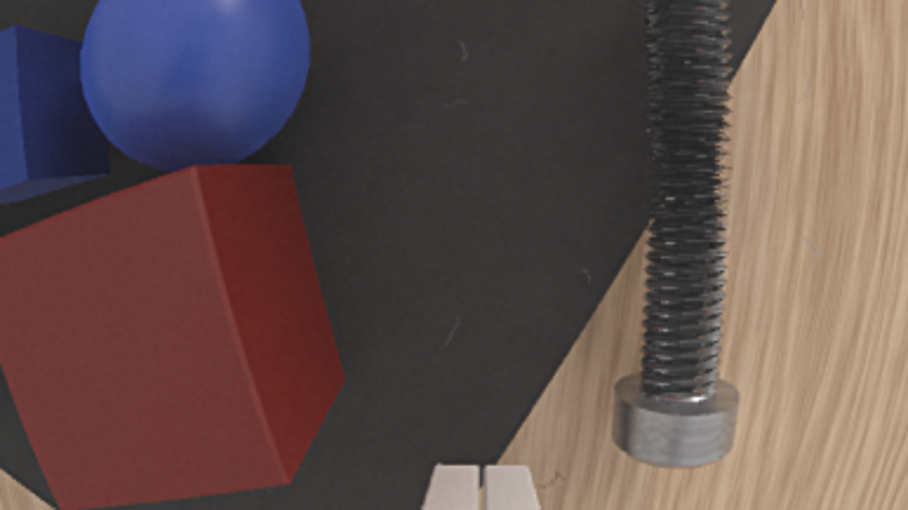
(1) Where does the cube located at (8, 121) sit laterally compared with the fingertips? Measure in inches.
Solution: Estimate: 3.3 inches to the left.
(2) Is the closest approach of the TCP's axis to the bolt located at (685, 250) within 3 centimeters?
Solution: no
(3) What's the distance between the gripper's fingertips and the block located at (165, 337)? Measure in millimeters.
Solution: 64 millimeters in a straight line.
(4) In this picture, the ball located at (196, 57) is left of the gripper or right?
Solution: Confirmed: left.
